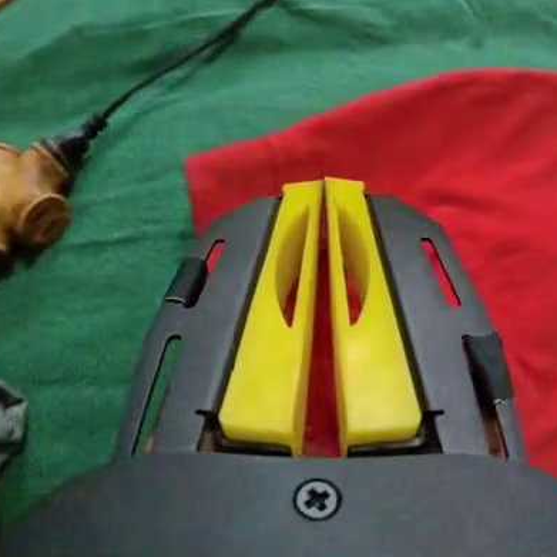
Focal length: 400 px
Q1. Estimate depth: the point at [514, 294].
A1. 0.211 m

Q2. What distance separates the point at [543, 358] from the camera?
A2. 0.197 m

Q3. What distance separates the point at [403, 449] from the camera?
A3. 0.068 m

Q4. Distance from the point at [228, 71] to the point at [56, 93]?
A4. 0.151 m

Q5. For the point at [512, 334] and the point at [56, 93], which is farther from the camera?
A5. the point at [56, 93]

Q6. Which has the larger distance to the camera, the point at [466, 510] or the point at [228, 71]?
A6. the point at [228, 71]

Q7. Work out how far the point at [514, 294] is from the point at [466, 510].
A7. 0.198 m

Q8. What's the straight distance from the point at [512, 334] over to the point at [403, 449]?
A8. 0.174 m

